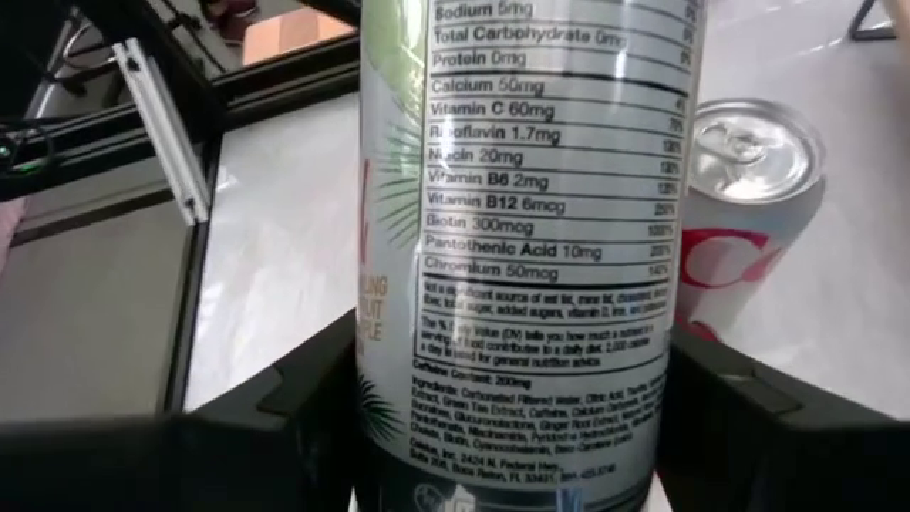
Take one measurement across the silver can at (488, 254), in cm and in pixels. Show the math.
Physical size ≈ 5.1 cm
Edges: (360, 253), (678, 257)
Size in the image = √((678 - 360)² + (257 - 253)²) = 318 px
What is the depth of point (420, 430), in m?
0.070
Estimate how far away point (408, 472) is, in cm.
7.2
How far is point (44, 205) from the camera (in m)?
0.475
